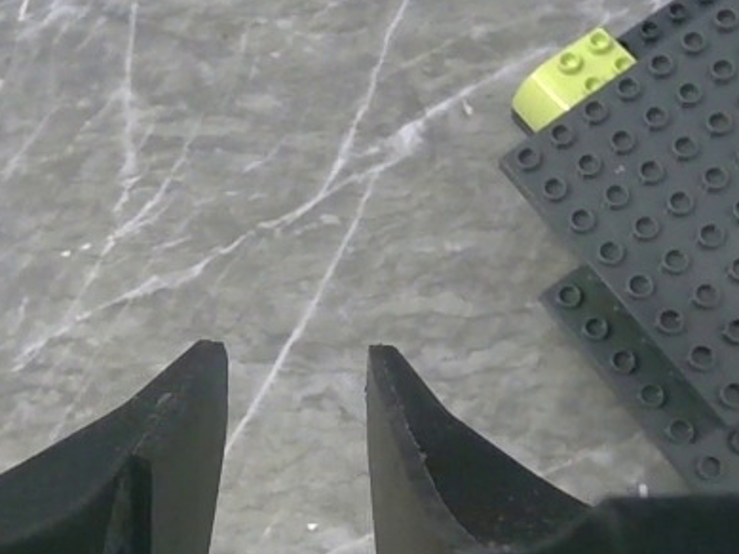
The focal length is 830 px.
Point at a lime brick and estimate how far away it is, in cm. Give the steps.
Location: (572, 78)
Edges: (516, 115), (618, 42)
Apparent size = sqrt((618 - 516)^2 + (115 - 42)^2) = 125 px
Physical size ≈ 5.2 cm
Depth = focal length * physical size / apparent size = 830 * 5.2 / 125 = 34.5 cm
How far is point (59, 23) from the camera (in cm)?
46.4
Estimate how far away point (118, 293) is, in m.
0.392
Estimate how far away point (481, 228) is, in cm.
36.8
